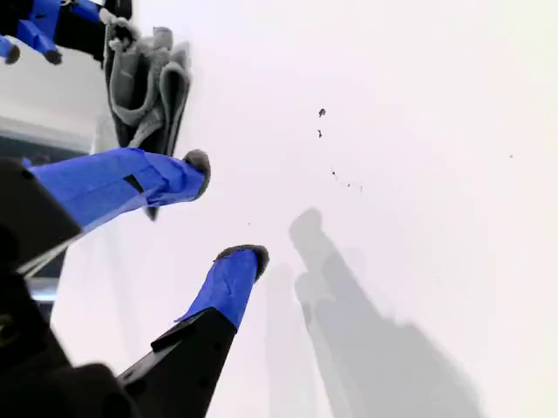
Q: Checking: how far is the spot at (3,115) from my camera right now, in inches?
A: About 42.0 inches.
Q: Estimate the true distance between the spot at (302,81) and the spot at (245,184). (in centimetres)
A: 6.3 centimetres
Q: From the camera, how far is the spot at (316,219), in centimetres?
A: Around 16.4 centimetres.
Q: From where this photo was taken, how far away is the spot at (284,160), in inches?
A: Approximately 7.4 inches.
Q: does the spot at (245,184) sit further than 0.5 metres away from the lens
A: No
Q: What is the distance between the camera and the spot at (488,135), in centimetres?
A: Approximately 11.0 centimetres.
